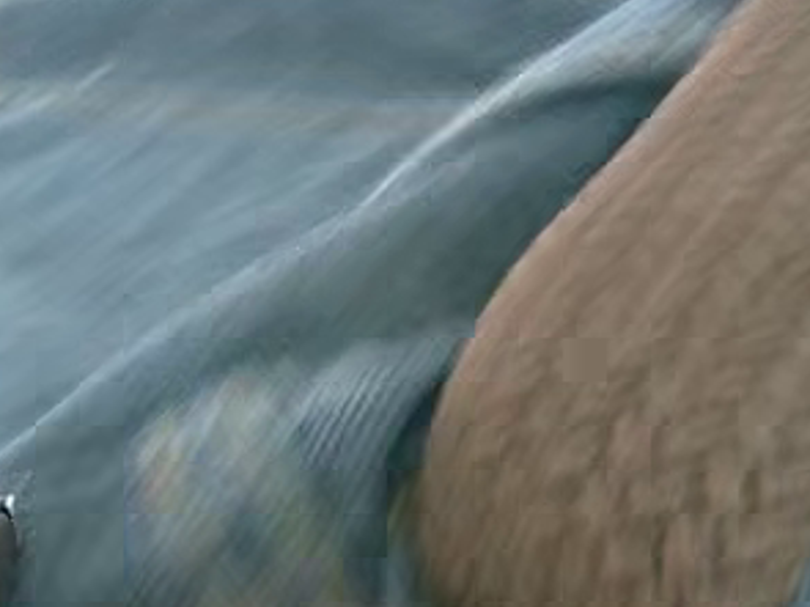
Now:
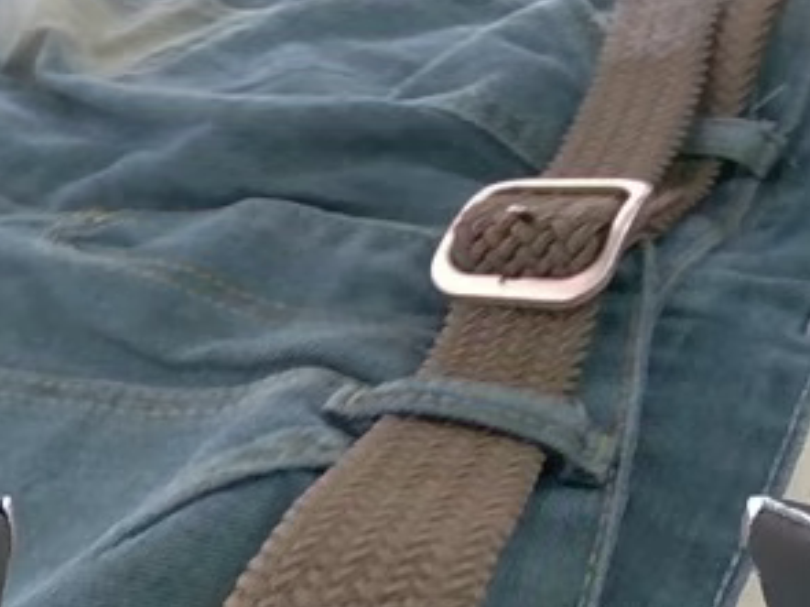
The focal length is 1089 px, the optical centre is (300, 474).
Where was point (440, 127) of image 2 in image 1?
out of view
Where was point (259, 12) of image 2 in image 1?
out of view
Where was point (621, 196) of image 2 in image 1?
out of view
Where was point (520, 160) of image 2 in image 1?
out of view
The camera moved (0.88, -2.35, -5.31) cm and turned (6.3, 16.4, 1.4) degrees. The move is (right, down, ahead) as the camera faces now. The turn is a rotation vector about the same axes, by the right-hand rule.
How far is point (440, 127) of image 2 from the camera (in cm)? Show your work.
Same point in image 1: out of view, so can't triangulate
Depth by eye ≈ 29.5 cm
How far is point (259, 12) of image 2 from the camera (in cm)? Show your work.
Same point in image 1: out of view, so can't triangulate
Depth by eye ≈ 41.4 cm
